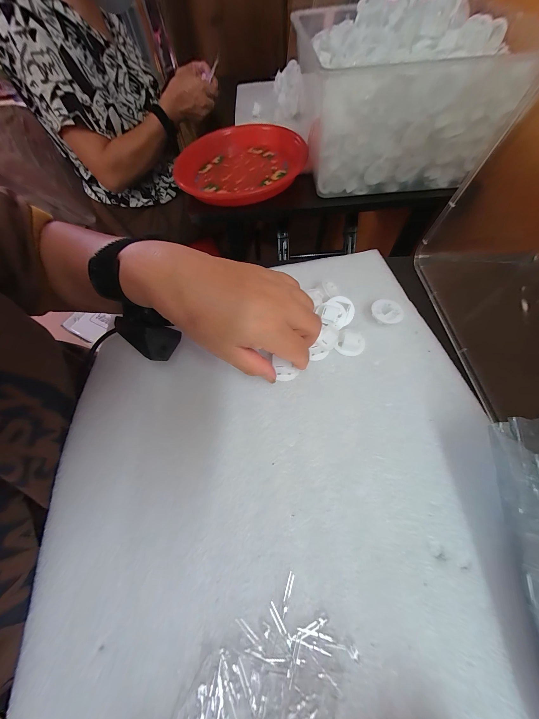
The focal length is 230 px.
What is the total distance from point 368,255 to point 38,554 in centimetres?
43.8

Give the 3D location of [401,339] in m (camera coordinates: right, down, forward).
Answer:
(0.142, -0.021, 0.249)

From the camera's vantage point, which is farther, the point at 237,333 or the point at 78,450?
the point at 78,450

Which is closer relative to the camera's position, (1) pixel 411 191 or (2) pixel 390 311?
(2) pixel 390 311

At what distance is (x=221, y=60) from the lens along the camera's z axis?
846mm

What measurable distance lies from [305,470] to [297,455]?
1.3cm

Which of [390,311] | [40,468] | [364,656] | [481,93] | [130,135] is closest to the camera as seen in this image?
[364,656]

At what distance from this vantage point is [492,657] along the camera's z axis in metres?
0.140

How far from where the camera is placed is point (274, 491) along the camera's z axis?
0.614 feet

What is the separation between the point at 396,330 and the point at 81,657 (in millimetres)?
355

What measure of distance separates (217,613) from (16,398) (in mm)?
208

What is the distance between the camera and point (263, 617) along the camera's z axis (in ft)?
0.502

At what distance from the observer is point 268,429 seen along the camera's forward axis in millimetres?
212

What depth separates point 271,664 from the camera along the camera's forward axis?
141mm

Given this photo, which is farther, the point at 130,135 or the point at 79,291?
the point at 130,135

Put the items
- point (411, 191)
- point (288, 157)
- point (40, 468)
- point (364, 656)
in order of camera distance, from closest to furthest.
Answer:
point (364, 656), point (40, 468), point (411, 191), point (288, 157)

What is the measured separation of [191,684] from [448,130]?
60.5 cm

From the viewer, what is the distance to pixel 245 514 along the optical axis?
181 mm

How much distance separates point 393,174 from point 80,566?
579 millimetres

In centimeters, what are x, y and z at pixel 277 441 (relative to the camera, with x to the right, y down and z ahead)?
(0.7, 7.3, 20.6)

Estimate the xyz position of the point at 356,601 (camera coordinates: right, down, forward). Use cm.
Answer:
(5.8, 16.2, 15.5)

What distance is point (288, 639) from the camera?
14.6cm

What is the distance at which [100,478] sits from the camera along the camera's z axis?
0.638 feet
